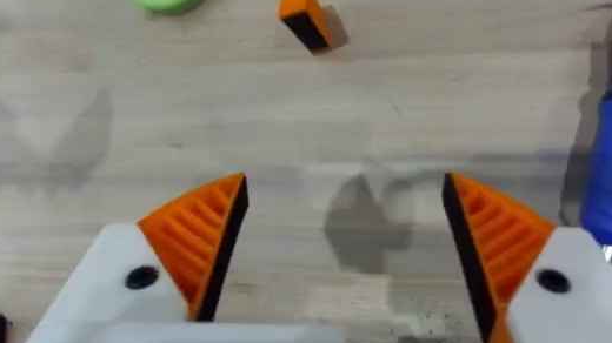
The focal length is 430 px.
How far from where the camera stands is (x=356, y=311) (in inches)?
14.23

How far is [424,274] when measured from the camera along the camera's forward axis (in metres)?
0.35

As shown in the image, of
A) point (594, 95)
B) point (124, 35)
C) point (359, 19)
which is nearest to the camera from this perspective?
point (594, 95)

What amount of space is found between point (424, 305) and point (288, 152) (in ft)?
0.56

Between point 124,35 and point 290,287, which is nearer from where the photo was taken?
point 290,287

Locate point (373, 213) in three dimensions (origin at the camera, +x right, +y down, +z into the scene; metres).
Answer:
(0.057, 0.035, 0.358)

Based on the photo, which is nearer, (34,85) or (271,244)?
(271,244)

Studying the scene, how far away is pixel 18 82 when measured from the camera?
45.8 centimetres

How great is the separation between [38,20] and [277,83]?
10.51 inches

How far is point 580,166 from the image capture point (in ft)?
1.03

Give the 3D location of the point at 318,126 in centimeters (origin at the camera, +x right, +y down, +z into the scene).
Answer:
(1.1, -3.9, 37.2)

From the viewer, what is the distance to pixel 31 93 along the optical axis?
45.3 cm

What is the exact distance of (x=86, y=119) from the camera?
1.427 ft

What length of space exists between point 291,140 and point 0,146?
0.31 meters

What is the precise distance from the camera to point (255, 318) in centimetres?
38.5

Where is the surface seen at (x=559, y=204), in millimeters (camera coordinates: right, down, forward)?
(196, 26, 319)

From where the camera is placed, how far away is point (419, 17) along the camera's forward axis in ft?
1.15

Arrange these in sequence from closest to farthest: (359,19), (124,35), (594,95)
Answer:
(594,95), (359,19), (124,35)

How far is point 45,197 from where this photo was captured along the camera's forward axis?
447 mm

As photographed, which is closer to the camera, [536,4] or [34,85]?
[536,4]

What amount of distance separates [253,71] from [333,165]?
113 millimetres

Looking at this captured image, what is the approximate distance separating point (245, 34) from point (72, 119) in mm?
195

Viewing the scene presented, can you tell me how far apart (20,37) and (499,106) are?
0.47 metres
